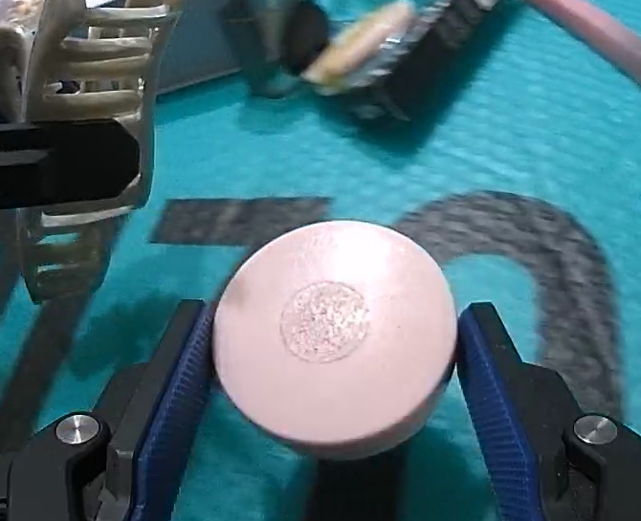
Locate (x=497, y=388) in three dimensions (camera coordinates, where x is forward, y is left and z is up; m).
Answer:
(0.090, -0.028, -0.021)

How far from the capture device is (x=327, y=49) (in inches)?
9.80

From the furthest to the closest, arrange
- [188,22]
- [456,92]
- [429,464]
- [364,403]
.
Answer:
[188,22] > [456,92] > [429,464] > [364,403]

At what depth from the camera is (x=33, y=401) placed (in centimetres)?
18.8

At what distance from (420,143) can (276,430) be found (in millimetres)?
140

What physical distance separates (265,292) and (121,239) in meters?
0.125

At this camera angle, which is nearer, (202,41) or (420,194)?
(420,194)

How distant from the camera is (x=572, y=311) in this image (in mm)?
160

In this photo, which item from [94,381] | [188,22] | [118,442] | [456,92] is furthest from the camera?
[188,22]

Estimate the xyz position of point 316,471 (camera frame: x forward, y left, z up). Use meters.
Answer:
(0.153, 0.001, -0.058)

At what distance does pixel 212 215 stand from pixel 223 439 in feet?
0.294

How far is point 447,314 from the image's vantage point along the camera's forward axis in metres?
0.111

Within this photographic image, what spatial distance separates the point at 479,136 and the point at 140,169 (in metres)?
0.129

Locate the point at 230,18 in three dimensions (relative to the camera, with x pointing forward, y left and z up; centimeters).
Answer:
(23.6, 4.0, 10.3)

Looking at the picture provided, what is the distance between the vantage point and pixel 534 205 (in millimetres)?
185

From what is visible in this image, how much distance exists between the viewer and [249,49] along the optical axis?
238mm

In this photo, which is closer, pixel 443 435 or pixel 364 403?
pixel 364 403

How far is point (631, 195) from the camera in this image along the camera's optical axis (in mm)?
176

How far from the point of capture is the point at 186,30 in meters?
0.258

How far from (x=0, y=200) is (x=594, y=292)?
0.158 meters

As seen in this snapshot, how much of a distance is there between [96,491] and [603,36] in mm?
238

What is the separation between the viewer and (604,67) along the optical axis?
0.214 metres

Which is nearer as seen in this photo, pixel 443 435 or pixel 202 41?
pixel 443 435
